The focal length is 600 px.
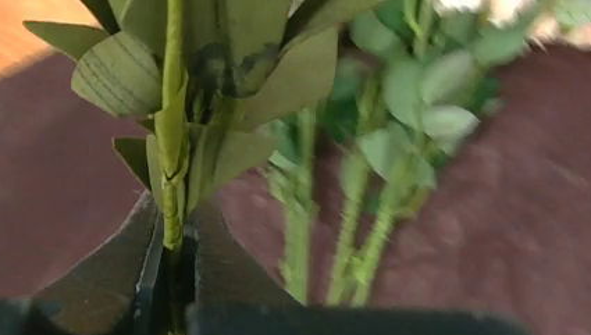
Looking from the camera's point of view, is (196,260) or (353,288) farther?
(353,288)

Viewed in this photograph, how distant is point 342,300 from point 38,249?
0.235 metres

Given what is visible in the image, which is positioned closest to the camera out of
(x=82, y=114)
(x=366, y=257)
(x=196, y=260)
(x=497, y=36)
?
(x=196, y=260)

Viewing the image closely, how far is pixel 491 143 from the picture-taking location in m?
0.413

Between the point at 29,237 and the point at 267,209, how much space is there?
19.3 cm

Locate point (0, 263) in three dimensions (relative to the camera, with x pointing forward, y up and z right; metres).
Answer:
(0.456, -0.078, -0.235)

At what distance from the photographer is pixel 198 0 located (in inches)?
3.61

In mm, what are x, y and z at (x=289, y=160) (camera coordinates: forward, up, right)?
(392, 5, -5)

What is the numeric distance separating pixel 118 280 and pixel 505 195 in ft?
1.181

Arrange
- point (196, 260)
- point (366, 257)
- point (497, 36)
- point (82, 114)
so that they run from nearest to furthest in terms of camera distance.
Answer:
point (196, 260) < point (497, 36) < point (366, 257) < point (82, 114)

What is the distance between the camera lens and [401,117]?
360mm

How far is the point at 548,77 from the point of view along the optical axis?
0.412m

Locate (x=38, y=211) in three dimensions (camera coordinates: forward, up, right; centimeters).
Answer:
(45.7, -3.6, -20.5)

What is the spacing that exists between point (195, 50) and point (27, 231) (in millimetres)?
414

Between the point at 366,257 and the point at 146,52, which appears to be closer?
the point at 146,52

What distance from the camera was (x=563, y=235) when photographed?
400mm

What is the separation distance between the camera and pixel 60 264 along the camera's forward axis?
1.468ft

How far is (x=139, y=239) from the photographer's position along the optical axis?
0.334 ft

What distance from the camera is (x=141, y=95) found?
104 millimetres

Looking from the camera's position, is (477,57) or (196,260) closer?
(196,260)

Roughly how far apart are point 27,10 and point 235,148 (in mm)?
452

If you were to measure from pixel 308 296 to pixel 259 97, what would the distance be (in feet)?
1.055

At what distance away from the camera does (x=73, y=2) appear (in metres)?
0.483
